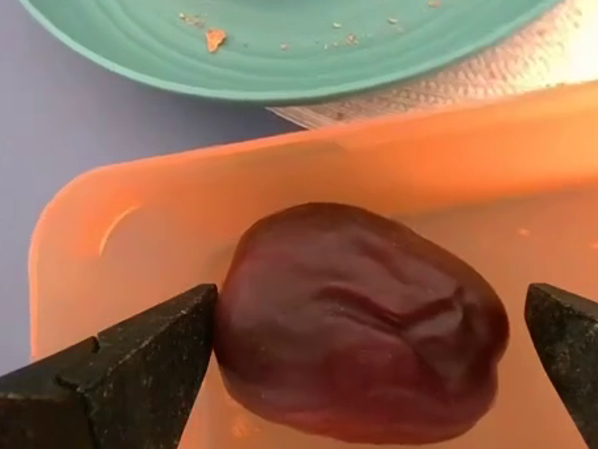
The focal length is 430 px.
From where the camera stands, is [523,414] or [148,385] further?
[523,414]

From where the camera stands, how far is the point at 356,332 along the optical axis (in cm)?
8.8

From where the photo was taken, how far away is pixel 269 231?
104mm

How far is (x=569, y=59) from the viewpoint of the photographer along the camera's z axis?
14.7cm

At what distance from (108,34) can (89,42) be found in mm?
16

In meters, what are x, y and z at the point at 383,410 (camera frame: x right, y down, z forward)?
(0.017, 0.038, 0.086)

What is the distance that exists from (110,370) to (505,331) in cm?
8.0

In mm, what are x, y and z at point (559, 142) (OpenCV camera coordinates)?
(73, -23, 114)

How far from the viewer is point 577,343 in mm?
82

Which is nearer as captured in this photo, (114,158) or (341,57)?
(341,57)

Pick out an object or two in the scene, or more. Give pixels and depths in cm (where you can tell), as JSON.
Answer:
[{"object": "orange tray", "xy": [105, 213]}, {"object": "small red fruit", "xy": [359, 322], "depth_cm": 8.9}]

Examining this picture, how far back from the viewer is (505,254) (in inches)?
5.50

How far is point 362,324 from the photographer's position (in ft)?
0.29

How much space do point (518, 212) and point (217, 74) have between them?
122 millimetres

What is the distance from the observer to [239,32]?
0.566 feet

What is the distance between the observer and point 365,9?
16.3 centimetres

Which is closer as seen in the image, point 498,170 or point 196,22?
point 498,170

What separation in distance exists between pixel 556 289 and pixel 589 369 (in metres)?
0.02
